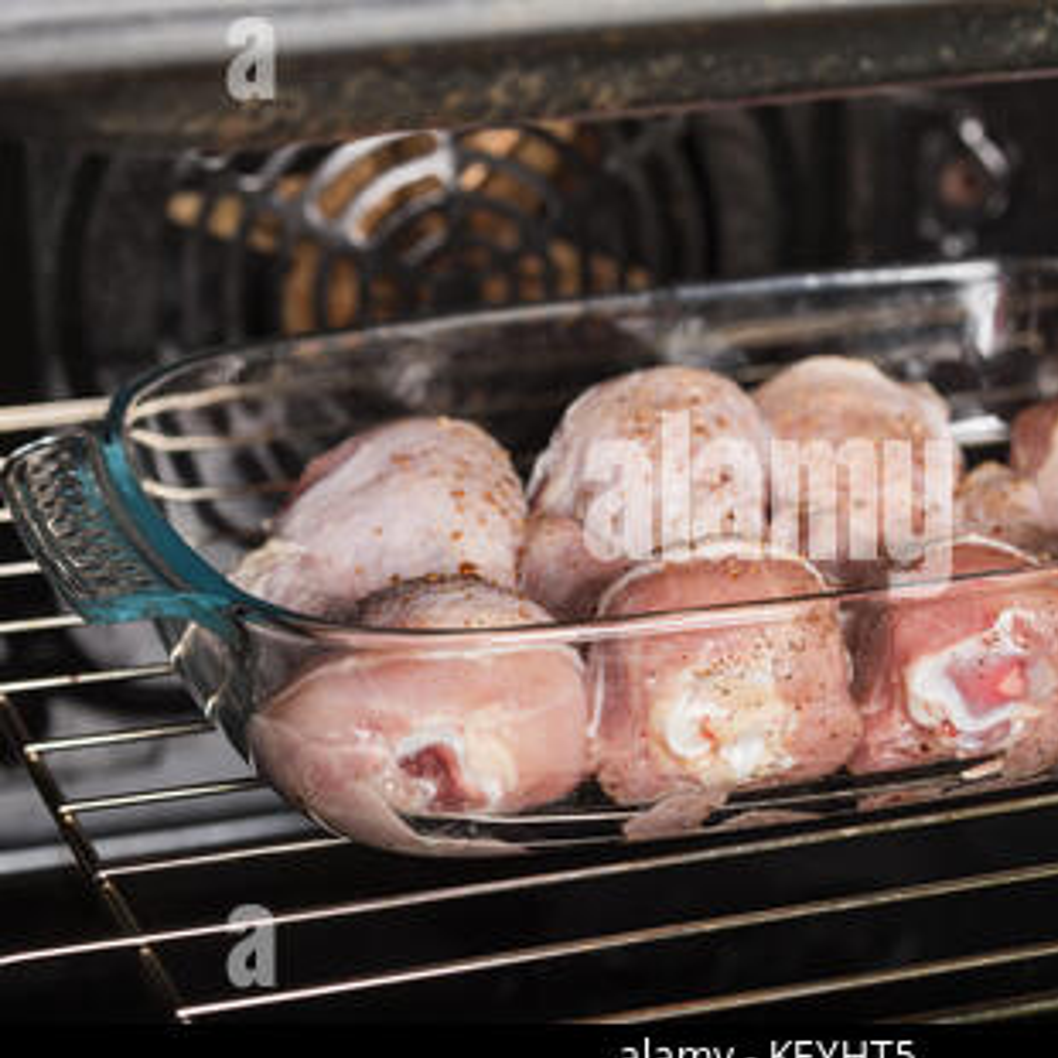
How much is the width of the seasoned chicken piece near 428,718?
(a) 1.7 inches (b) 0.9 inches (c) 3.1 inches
(c)
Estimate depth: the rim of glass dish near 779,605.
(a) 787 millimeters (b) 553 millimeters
(a)
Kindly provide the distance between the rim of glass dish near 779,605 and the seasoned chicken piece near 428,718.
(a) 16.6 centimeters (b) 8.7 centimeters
(b)
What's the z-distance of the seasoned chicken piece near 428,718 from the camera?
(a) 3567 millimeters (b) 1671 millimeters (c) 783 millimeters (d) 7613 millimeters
(c)
